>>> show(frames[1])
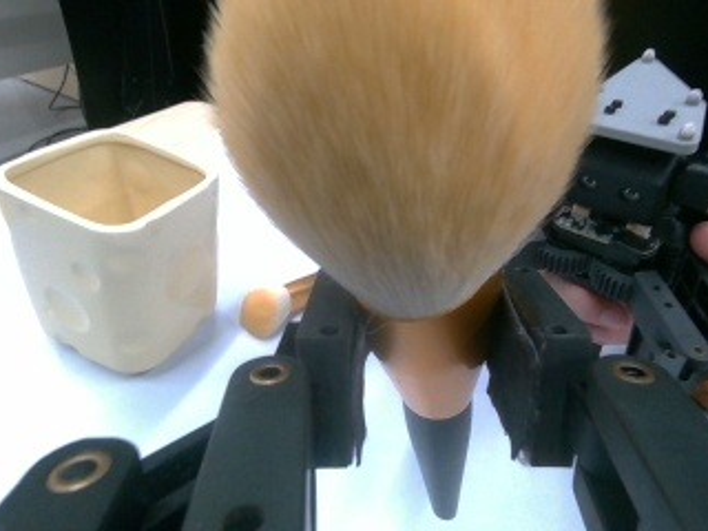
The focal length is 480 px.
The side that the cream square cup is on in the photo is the left.
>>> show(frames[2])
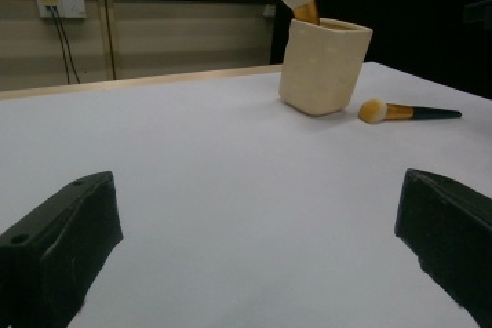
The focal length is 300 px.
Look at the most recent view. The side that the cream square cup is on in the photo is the right.
